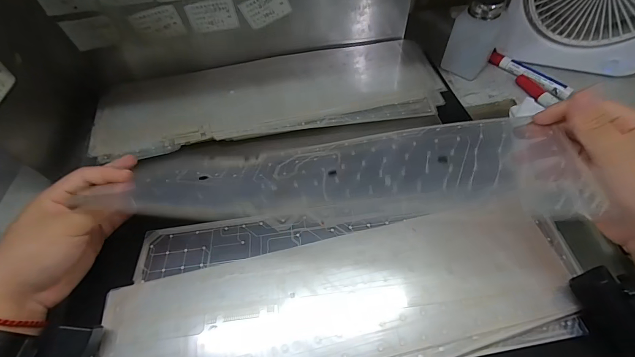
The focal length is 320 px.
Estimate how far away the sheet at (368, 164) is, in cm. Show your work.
Edge pixels: (72, 198), (603, 191)
Real size ≈ 47.5 cm
Size in pixels = √((603 - 72)² + (198 - 191)²) = 531 px
Depth = focal length × real size / size in pixels = 320 × 47.5 / 531 = 28.6 cm
